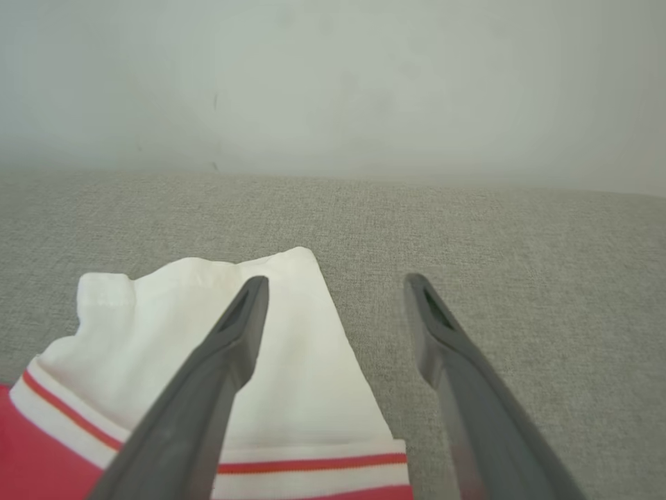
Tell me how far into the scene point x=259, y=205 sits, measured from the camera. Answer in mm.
236
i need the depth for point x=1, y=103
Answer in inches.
15.9
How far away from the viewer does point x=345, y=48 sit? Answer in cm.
32.2
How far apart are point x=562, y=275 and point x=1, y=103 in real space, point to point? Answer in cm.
59.0
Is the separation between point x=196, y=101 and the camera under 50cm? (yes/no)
yes
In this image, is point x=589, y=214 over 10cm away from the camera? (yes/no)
yes
